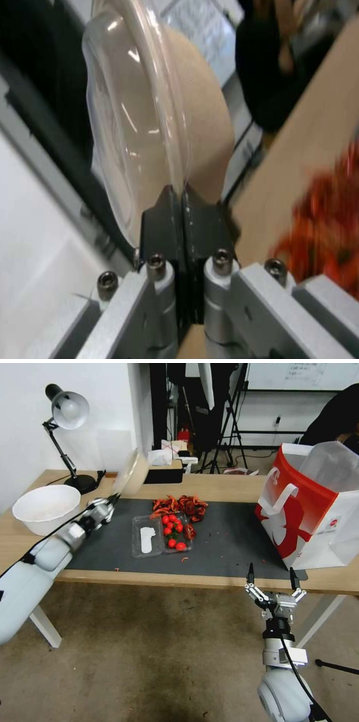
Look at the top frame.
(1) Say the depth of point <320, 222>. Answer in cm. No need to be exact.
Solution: 21
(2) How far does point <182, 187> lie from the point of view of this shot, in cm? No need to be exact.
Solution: 14
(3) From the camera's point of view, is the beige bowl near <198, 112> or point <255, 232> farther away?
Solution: point <255, 232>
